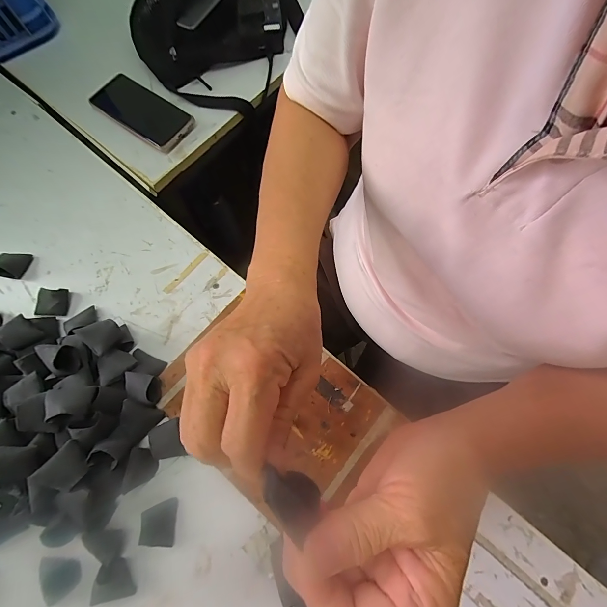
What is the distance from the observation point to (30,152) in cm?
47.3

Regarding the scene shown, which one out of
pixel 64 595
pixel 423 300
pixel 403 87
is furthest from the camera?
pixel 64 595

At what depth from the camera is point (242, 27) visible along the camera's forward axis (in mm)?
490

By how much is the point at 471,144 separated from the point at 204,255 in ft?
1.131

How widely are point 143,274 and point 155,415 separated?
7.36 inches

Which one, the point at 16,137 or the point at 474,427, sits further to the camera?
the point at 16,137

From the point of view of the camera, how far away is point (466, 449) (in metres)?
0.153

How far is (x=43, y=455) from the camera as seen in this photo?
315 mm

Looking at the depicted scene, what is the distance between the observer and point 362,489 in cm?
18.7

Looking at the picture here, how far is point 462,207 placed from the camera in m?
0.199

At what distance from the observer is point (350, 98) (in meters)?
0.241

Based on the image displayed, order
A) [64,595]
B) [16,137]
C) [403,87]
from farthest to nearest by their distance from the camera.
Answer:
[16,137]
[64,595]
[403,87]

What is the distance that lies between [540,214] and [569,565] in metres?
0.397

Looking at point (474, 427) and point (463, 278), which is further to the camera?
point (463, 278)

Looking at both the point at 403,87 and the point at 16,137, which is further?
the point at 16,137

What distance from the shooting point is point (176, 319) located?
1.340ft

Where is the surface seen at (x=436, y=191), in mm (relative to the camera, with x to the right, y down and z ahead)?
(90, -76, 212)

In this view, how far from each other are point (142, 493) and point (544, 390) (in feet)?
1.342

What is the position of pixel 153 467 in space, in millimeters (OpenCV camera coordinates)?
(-171, 187, 356)

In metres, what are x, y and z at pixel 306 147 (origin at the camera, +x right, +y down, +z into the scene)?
(0.002, -0.127, 0.253)

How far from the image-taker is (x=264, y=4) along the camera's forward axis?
0.509 metres

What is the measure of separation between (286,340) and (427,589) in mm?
119

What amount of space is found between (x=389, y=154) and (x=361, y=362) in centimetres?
29.3
